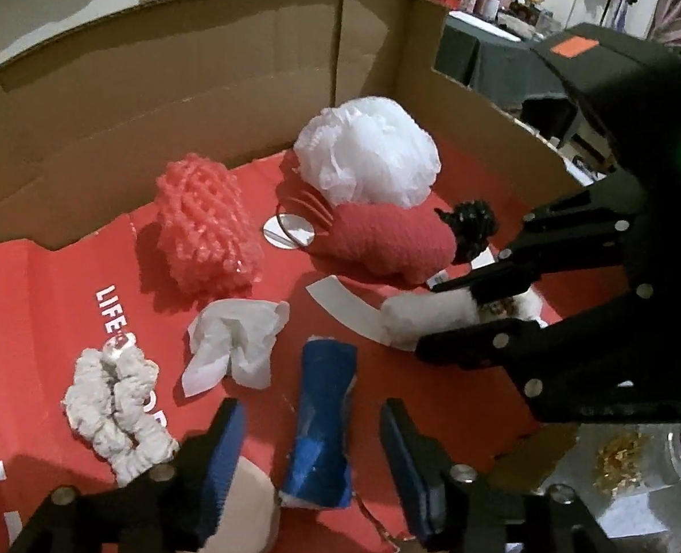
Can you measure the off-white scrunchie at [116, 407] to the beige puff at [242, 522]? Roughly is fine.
7 centimeters

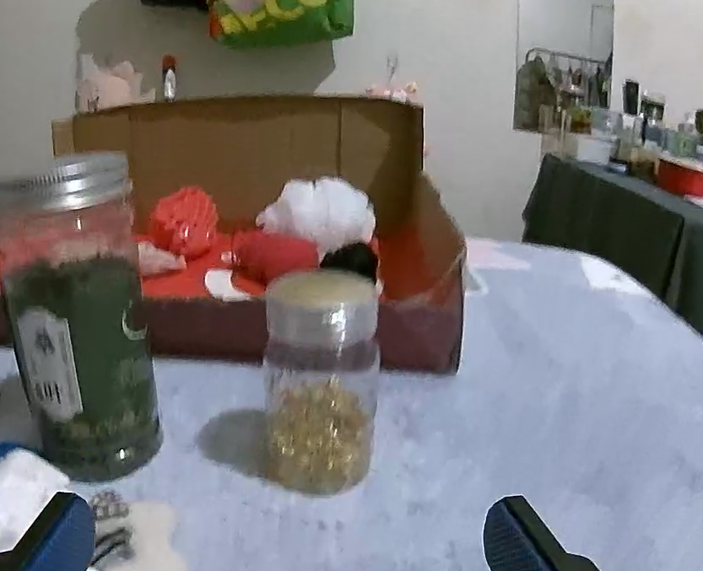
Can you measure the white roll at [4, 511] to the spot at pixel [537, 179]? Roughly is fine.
144 centimeters

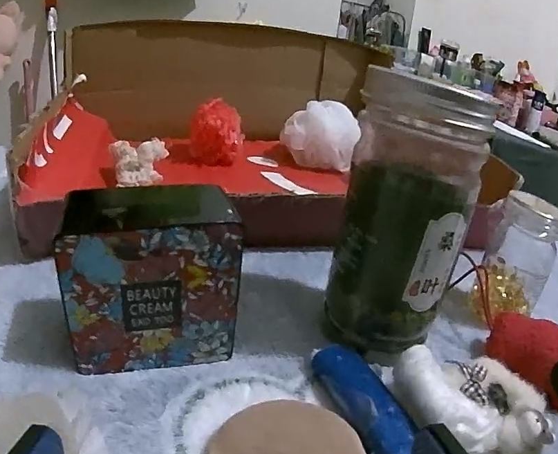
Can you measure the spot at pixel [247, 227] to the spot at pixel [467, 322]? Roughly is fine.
14 centimeters

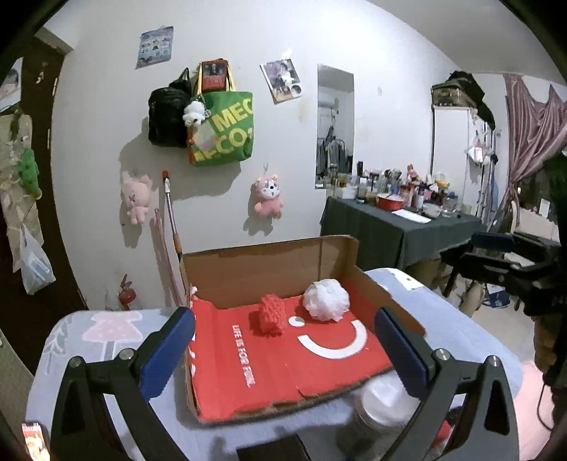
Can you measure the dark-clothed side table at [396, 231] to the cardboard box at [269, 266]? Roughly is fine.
70 centimeters

